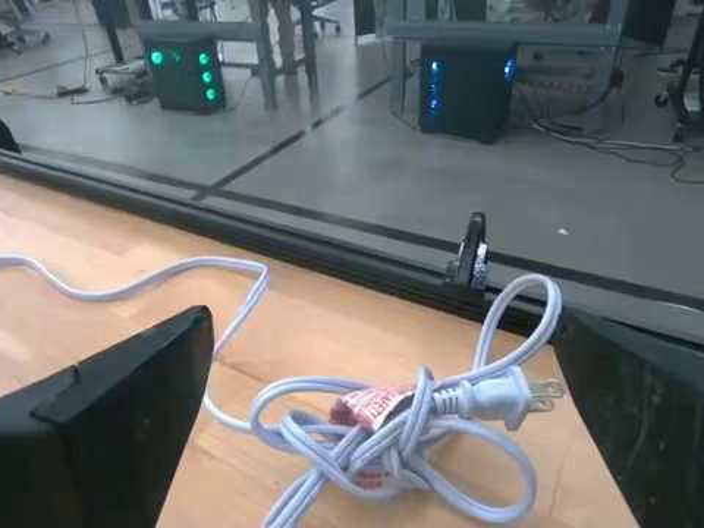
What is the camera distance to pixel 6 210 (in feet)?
1.498

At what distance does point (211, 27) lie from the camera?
3039 mm

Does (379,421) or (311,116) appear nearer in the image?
(379,421)

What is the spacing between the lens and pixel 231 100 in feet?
10.854

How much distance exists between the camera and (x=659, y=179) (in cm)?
206.9

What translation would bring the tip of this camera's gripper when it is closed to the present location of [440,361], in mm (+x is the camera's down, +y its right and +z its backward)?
(34, 39, -153)

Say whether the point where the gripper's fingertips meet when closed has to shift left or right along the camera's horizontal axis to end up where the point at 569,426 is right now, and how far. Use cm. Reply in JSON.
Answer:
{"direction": "right", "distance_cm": 9.3}

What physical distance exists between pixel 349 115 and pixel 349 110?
94 mm

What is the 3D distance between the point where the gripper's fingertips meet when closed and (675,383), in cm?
5.4

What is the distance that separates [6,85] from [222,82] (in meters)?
2.034

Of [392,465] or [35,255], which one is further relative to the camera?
[35,255]

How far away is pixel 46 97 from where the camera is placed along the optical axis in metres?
3.576

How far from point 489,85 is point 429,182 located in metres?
0.659

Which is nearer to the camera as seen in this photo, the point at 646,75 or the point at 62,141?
the point at 62,141

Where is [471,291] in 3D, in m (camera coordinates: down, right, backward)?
(0.016, 0.071, -0.288)

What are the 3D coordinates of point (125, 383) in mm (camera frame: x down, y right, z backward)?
(19, -35, -75)

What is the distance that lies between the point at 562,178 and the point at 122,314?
2157 mm

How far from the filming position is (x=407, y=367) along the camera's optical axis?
0.852 ft

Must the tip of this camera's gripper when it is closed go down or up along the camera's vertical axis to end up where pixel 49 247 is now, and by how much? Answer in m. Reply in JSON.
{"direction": "up", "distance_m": 0.033}

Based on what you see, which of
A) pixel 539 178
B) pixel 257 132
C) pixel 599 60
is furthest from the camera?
pixel 257 132

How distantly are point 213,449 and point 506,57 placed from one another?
2474 millimetres

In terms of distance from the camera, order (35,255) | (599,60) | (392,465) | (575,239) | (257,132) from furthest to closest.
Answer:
(257,132) → (599,60) → (575,239) → (35,255) → (392,465)

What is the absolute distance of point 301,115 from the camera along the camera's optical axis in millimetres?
2974

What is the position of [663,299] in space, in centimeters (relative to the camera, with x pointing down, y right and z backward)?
(10.8, 93.1, -145.5)

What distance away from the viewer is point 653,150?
7.623ft

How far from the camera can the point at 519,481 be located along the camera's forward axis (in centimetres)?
20.7

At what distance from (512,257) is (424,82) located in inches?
51.97
